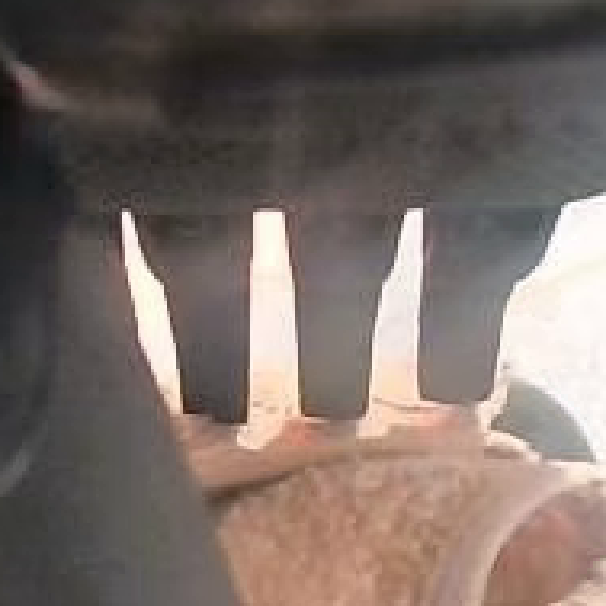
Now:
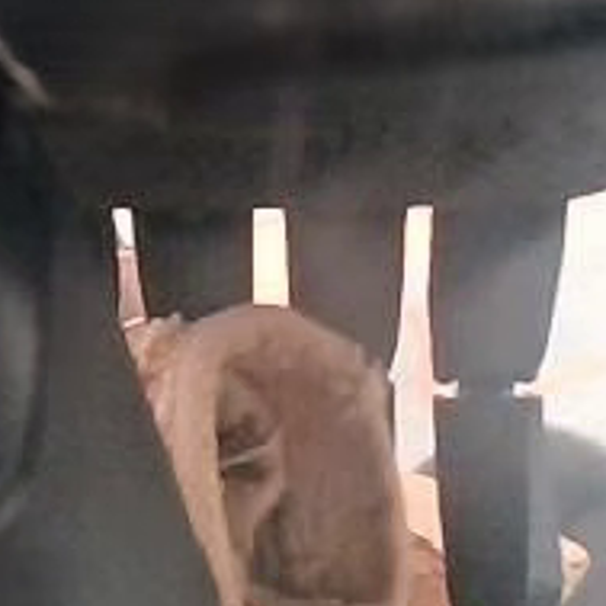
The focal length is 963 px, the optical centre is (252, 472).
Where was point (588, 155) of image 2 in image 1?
on the gripper
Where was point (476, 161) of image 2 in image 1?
on the gripper
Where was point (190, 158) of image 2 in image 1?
on the gripper
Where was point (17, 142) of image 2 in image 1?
on the gripper
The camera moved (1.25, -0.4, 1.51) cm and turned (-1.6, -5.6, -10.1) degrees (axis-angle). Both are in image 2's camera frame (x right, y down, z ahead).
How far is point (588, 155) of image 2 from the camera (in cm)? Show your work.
In image 1: it moves with the camera, so can't triangulate
Depth by eye: about 6.7 cm
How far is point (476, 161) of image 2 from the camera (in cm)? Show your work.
In image 1: it moves with the camera, so can't triangulate
Depth by eye: about 6.8 cm
